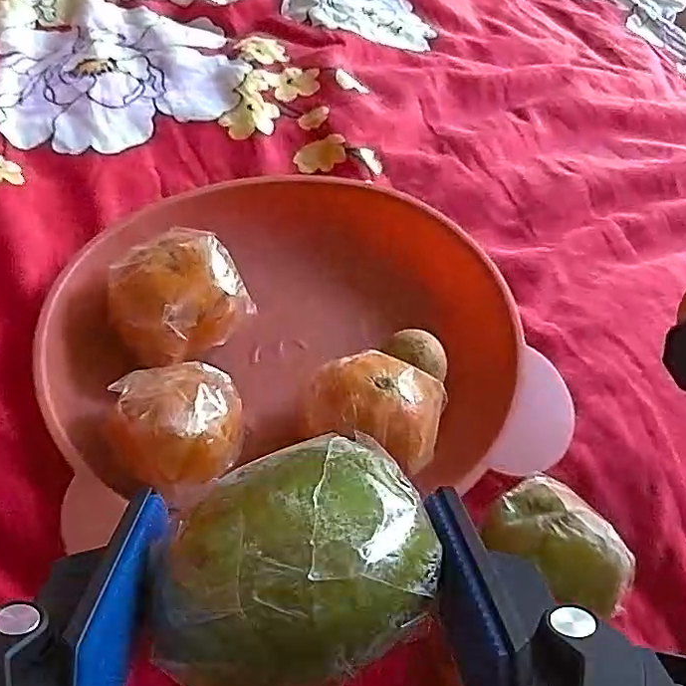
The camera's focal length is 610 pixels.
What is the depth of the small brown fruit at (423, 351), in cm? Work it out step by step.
Real span ≈ 2.0 cm
Edge pixels: (392, 334), (447, 364)
Span in the image = √((447 − 392)² + (364 − 334)²) = 63 px
Depth = focal length × real span / span in the image = 610 × 2.0 / 63 = 19.4 cm
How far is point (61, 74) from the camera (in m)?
0.277
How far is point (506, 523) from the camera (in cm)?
15.5
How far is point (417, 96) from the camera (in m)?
0.291
